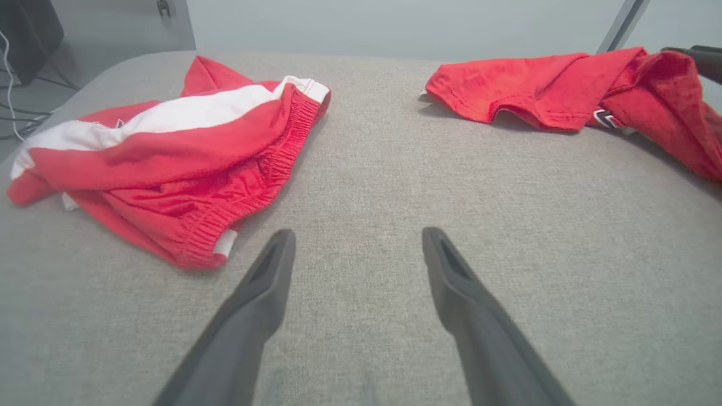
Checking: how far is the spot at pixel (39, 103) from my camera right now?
100 cm from the camera.
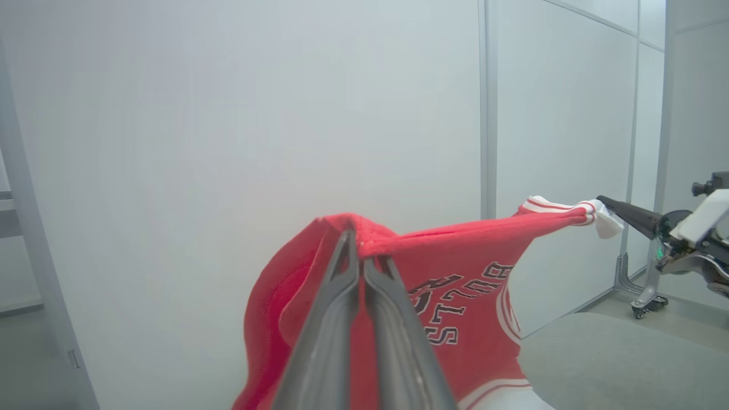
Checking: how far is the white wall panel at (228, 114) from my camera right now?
46 cm from the camera.
